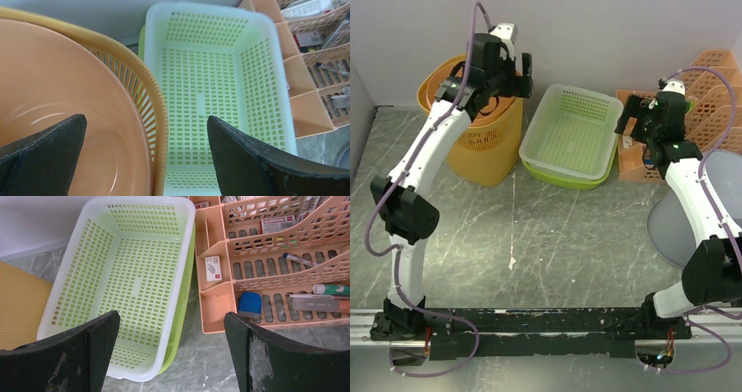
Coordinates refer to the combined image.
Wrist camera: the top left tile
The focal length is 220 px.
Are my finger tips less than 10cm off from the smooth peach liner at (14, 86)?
no
